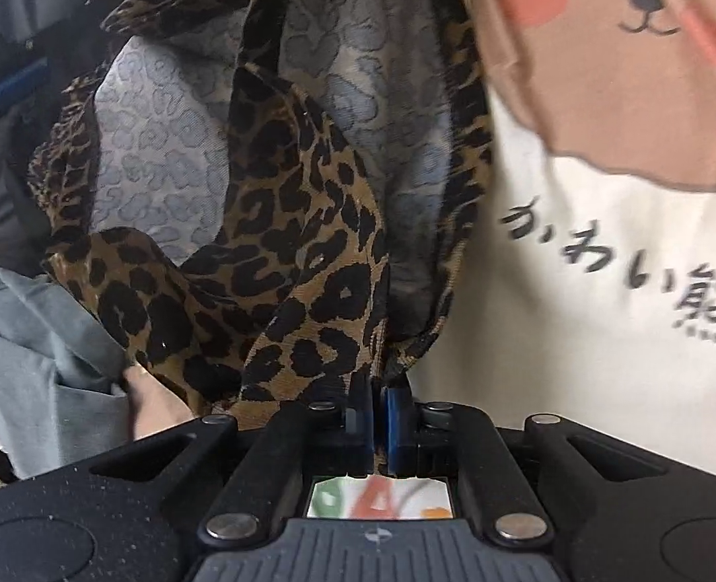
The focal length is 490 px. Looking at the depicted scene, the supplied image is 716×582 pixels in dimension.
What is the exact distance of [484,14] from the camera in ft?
0.633

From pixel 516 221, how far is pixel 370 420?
11.3cm

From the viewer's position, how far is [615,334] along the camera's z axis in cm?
15.1

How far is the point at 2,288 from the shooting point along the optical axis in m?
0.409

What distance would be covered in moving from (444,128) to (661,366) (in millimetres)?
128

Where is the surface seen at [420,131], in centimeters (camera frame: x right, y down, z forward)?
(2.6, -6.8, 20.2)

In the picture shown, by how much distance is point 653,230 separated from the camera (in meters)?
0.142

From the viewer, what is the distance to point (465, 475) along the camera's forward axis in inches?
2.80

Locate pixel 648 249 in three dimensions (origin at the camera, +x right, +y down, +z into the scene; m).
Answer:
(0.096, -0.013, 0.144)

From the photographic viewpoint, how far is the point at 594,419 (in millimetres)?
152

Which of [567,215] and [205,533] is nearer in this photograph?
[205,533]

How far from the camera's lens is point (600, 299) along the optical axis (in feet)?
0.514

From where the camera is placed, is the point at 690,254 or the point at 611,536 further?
the point at 690,254

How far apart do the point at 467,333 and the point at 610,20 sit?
0.138 m

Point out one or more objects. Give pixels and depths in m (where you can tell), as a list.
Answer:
- leopard-print garment (287,243)
- cream bear-print bedsheet (683,283): 0.135 m

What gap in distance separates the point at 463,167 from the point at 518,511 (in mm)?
157

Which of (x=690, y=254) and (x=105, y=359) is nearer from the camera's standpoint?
(x=690, y=254)

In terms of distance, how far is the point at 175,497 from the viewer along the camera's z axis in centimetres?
6.4
